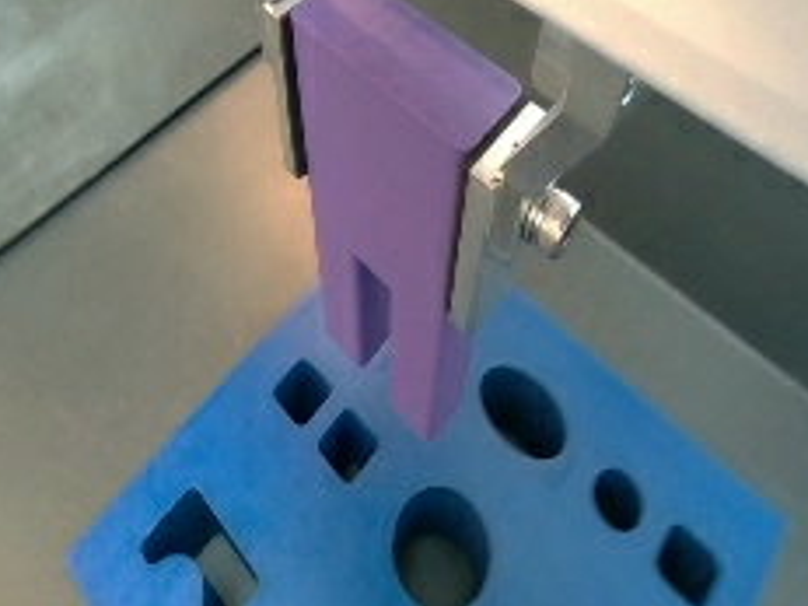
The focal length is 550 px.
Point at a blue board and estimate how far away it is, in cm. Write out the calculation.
Location: (299, 583)
Edge pixels: (89, 535), (778, 535)
Size in the image = 778 - 89 = 689 px
Real size: about 30.7 cm
Distance = focal length * real size / size in the image = 550 * 30.7 / 689 = 24.5 cm
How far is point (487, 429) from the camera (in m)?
0.264
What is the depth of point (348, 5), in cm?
13.0
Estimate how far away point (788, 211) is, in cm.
28.9
